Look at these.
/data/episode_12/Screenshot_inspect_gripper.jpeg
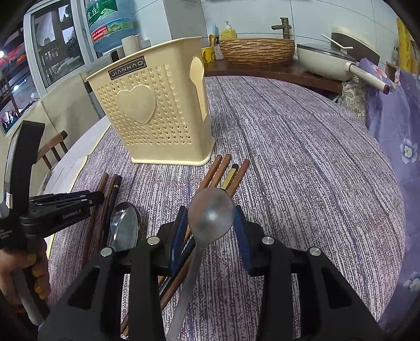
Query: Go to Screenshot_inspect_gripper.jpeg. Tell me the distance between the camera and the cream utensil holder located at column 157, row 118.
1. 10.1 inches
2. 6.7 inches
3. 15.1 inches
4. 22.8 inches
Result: 2.
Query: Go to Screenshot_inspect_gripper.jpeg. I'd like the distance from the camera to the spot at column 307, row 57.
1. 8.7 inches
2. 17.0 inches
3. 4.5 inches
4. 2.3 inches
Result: 2.
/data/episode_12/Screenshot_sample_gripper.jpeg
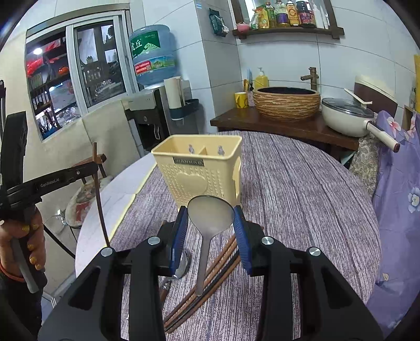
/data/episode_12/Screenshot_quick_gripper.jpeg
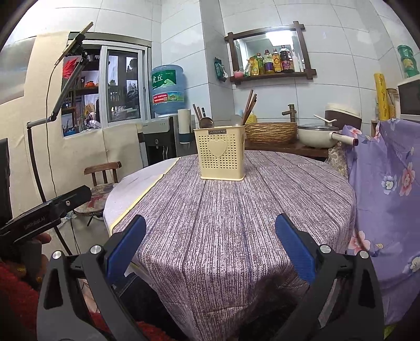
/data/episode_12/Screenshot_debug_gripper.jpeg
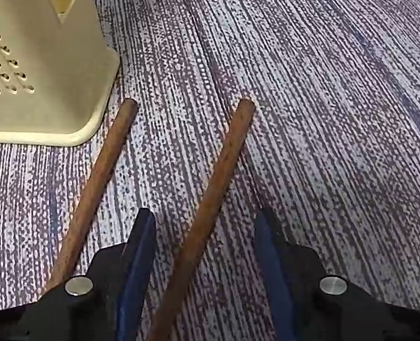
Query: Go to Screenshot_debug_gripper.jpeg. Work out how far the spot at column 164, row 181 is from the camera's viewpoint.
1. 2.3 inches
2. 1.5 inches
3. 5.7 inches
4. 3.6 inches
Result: 3.
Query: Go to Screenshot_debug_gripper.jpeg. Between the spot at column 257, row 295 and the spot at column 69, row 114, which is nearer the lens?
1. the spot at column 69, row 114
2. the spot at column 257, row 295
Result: 2.
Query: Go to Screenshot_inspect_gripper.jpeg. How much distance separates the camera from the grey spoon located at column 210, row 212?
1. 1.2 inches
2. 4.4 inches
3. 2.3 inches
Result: 2.
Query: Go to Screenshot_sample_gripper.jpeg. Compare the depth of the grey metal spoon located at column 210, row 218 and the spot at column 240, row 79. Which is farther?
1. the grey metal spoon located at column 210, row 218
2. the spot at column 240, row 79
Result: 2.
